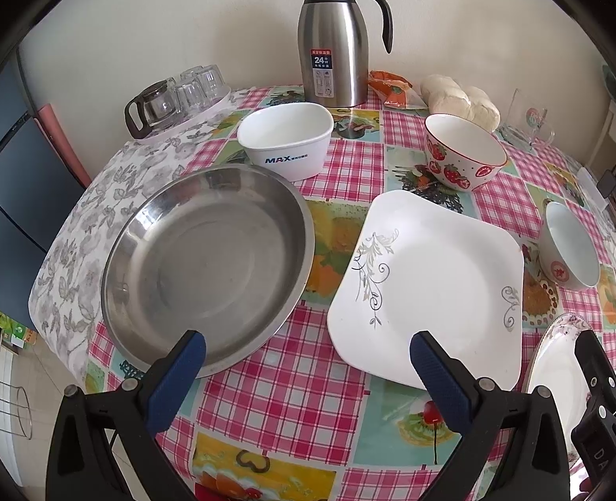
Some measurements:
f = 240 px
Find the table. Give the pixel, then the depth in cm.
column 284, row 391, 15.7 cm
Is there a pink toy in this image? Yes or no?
no
